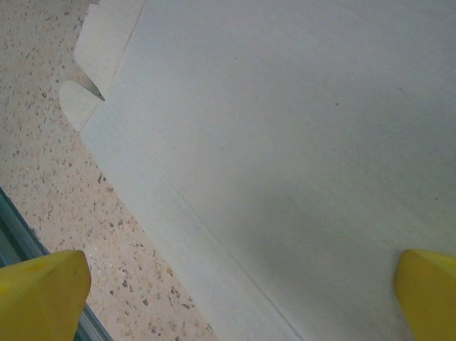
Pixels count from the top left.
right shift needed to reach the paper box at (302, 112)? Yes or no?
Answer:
Yes
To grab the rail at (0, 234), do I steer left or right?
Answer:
Left
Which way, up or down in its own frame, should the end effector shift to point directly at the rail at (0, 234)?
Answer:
Down
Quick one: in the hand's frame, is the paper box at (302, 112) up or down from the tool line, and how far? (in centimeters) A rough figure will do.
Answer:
Up by 3 cm
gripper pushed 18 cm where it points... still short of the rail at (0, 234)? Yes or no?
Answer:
No
